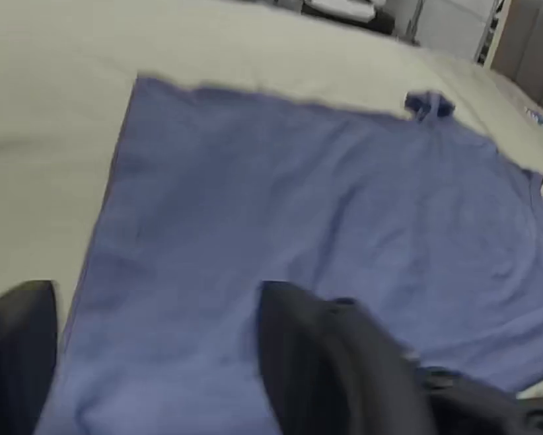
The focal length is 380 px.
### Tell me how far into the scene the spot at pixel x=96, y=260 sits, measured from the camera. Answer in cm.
24.3 cm

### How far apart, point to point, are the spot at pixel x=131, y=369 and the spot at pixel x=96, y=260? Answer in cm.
8.5 cm

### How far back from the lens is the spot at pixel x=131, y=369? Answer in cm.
20.1 cm

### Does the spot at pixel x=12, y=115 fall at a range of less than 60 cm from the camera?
Yes

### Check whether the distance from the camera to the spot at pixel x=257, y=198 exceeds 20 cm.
Yes

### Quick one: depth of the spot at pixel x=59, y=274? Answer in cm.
22.5 cm

